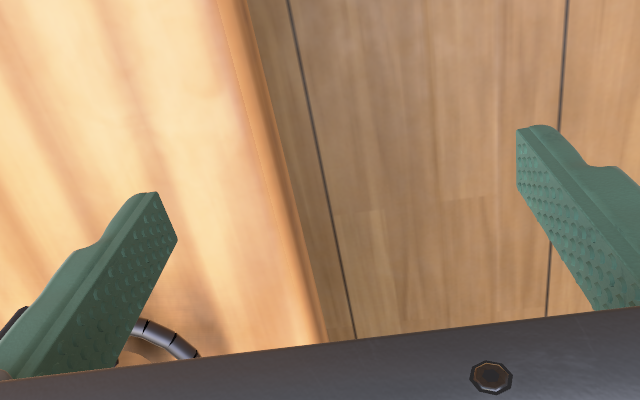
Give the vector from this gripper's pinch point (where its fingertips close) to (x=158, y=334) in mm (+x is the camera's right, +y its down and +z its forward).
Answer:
(-104, 86, 145)

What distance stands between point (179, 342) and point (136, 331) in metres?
0.027

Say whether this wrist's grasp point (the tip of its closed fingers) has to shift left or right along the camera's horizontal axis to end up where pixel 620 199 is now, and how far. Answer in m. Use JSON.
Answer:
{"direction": "right", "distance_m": 0.058}

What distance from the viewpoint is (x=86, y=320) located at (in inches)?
4.34

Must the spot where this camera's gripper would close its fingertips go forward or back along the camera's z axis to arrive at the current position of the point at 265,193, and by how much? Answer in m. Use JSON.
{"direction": "forward", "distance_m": 0.133}

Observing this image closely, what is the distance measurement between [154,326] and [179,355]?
2.4cm

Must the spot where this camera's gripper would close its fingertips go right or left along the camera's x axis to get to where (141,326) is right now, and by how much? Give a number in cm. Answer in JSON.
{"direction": "left", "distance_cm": 11.3}

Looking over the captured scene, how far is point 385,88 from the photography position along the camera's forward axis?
3.320 feet

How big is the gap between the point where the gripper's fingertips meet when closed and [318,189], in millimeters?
990

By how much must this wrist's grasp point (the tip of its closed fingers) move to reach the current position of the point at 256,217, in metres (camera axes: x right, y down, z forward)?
(-0.043, 0.014, 0.140)

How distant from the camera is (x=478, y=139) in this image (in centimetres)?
106.1

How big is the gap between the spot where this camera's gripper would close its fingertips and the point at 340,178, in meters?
0.974

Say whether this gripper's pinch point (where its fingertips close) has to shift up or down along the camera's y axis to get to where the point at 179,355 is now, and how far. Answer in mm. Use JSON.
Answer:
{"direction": "down", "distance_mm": 101}

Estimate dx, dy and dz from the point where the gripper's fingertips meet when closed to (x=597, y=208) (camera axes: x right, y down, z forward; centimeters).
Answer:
(5.3, 0.5, -5.2)

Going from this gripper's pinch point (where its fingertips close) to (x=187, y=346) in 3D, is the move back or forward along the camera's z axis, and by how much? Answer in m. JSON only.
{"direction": "forward", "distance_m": 0.154}

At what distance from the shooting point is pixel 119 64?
0.816ft

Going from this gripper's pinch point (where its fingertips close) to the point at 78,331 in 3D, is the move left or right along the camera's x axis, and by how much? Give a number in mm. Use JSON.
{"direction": "left", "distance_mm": 58}

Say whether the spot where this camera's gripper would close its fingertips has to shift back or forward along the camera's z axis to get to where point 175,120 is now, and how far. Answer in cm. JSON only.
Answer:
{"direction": "forward", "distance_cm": 11.1}

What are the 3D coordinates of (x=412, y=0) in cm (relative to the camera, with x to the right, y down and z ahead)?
(17.7, -38.1, 92.3)
